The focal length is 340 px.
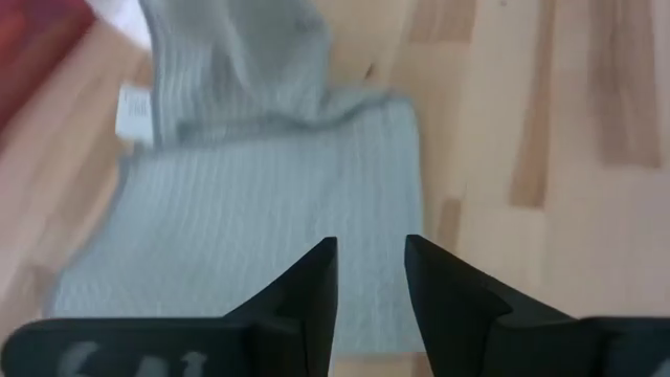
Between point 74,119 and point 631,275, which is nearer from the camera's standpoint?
point 631,275

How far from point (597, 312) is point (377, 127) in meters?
0.129

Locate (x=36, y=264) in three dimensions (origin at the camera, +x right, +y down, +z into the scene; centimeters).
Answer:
(-20.4, 4.9, 22.7)

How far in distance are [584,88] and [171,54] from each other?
0.227 meters

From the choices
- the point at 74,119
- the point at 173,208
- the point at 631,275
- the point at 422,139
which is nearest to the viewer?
the point at 631,275

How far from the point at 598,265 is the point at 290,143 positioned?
15.9cm

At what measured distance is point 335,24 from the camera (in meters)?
0.242

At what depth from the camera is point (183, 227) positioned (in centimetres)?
20.1

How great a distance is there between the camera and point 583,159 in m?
0.157

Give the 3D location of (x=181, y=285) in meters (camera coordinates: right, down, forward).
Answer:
(-0.086, 0.052, 0.186)

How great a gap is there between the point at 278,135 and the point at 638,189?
0.178 metres

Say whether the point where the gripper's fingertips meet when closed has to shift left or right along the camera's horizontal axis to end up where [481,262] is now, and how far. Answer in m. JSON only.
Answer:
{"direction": "right", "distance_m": 0.054}

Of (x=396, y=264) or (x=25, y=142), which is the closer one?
(x=396, y=264)

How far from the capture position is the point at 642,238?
138 mm

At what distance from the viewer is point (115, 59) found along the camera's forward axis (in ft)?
1.004

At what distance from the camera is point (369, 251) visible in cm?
16.4

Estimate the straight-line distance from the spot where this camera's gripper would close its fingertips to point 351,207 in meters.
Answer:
0.066

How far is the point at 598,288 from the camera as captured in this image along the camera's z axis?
13.5cm

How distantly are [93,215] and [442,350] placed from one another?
247 mm

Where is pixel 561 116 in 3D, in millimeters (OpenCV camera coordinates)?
(112, -38, 168)

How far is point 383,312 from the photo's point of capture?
152mm

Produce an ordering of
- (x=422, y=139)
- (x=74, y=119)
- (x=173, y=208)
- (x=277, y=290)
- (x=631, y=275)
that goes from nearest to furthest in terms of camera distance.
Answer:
(x=277, y=290)
(x=631, y=275)
(x=422, y=139)
(x=173, y=208)
(x=74, y=119)

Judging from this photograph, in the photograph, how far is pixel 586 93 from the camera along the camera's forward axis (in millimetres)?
169

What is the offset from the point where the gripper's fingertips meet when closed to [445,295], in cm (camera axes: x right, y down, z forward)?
(1.4, 0.4, -3.5)

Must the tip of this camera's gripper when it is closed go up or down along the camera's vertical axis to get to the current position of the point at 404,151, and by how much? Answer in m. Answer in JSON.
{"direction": "up", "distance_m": 0.040}

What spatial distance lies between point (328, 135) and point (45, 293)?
20.6 centimetres
